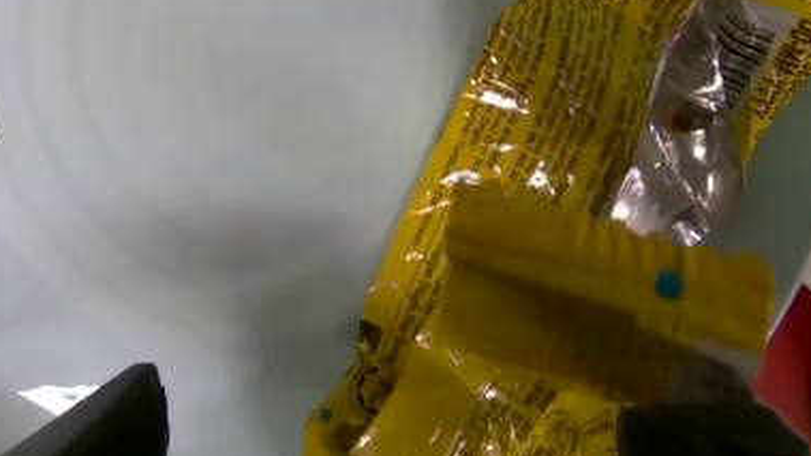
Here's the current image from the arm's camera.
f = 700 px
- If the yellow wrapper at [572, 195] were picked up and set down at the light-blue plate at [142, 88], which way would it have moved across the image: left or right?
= left
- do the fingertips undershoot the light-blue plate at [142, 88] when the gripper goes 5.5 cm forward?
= No.
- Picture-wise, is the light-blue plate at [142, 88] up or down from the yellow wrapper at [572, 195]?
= up
